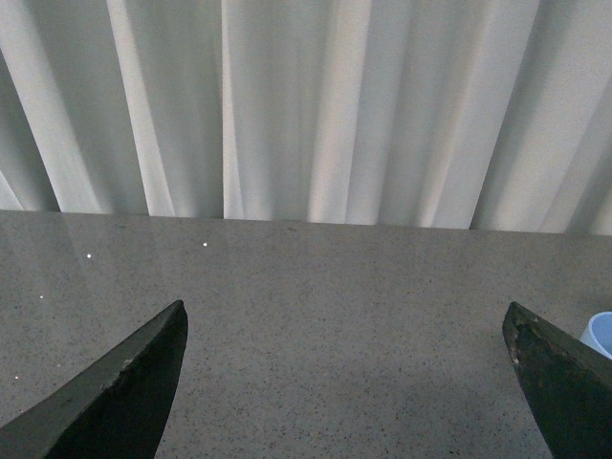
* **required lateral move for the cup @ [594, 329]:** right
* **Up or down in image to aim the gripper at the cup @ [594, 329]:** down
